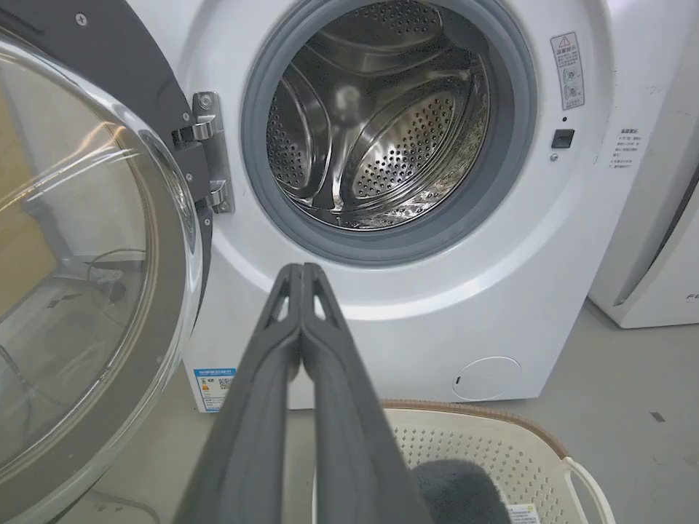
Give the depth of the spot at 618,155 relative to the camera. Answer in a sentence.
The camera is separated from the spot at 618,155 by 43 centimetres.
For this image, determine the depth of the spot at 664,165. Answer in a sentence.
In camera coordinates, the spot at 664,165 has a depth of 71 centimetres.
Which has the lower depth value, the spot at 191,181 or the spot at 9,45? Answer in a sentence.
Of the spot at 9,45 and the spot at 191,181, the one nearer the lens is the spot at 9,45.
